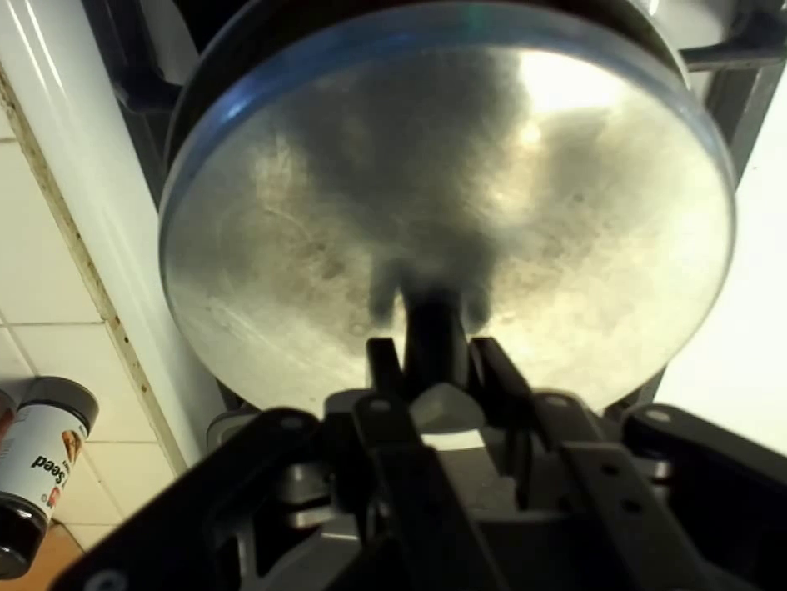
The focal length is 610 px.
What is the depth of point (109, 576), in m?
0.081
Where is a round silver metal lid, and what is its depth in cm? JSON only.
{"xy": [447, 216], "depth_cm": 14.9}
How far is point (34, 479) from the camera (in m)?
0.337
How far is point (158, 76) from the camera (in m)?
0.252
